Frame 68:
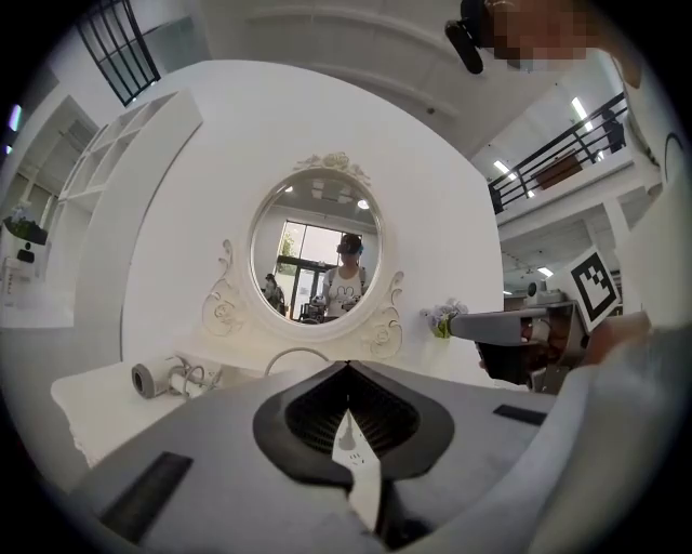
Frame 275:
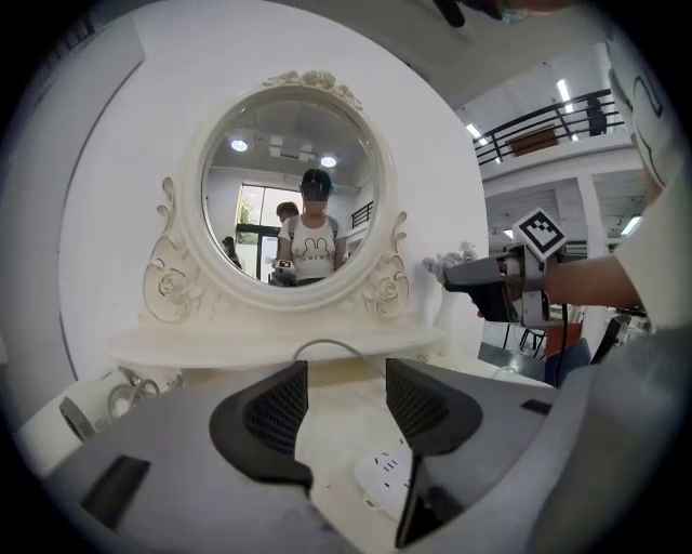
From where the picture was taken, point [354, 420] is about 21 centimetres away.
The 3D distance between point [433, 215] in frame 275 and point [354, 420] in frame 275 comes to 65 centimetres.
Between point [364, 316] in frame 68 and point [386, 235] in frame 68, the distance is 30 centimetres.
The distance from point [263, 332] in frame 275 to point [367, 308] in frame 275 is 26 centimetres.
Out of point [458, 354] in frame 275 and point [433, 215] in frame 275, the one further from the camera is point [433, 215] in frame 275.
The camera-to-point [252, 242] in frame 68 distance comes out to 50 centimetres.
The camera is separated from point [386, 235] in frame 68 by 57 centimetres.
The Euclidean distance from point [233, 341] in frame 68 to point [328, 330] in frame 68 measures 30 centimetres.
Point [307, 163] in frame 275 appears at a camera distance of 38 centimetres.
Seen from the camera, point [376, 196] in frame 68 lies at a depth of 59 centimetres.
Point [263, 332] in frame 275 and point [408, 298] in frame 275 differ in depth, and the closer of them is point [263, 332] in frame 275.
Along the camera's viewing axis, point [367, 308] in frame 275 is 42 centimetres out.
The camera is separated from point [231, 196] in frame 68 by 50 centimetres.
